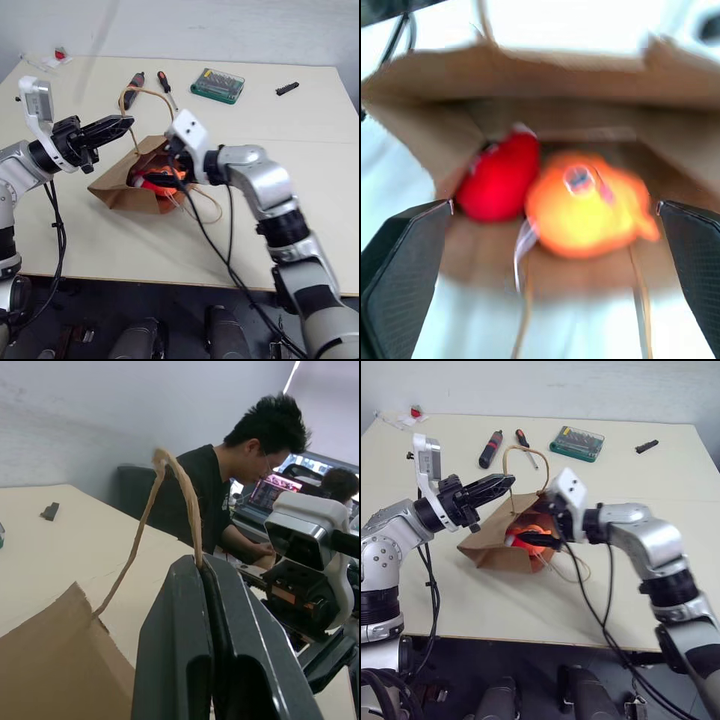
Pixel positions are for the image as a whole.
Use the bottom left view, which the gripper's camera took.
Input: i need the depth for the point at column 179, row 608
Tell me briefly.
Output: Approximately 6.5 centimetres.
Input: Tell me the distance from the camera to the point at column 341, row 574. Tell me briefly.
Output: The point at column 341, row 574 sits about 21.9 centimetres away.
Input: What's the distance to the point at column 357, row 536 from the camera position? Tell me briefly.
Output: About 19.4 centimetres from the camera.
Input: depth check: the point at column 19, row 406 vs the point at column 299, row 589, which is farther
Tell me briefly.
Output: The point at column 19, row 406 lies farther out.
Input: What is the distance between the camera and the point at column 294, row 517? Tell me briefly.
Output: 20.3 centimetres.
